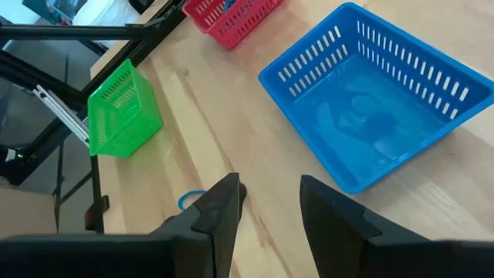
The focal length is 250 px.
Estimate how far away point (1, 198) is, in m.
1.94
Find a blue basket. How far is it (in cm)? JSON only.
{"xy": [373, 93], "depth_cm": 24.8}
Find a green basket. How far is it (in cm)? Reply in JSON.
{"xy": [129, 120], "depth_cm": 36.1}
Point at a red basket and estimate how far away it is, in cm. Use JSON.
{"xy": [228, 26], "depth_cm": 35.6}
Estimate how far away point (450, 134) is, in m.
0.20
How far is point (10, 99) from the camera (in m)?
3.59
